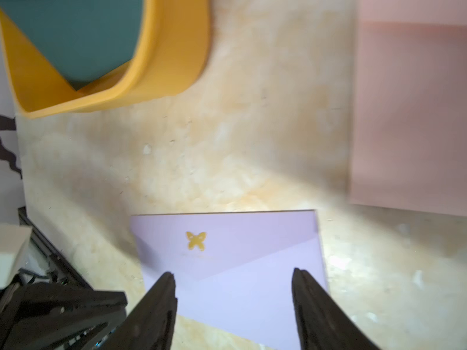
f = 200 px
If the picture were reflected across its vertical centre line, is the lilac envelope seen at x=234, y=279 then to the left or right of the pink envelope seen at x=438, y=153?
right

To look directly at the pink envelope seen at x=438, y=153, should a person facing the camera head-on turn left or right?
left

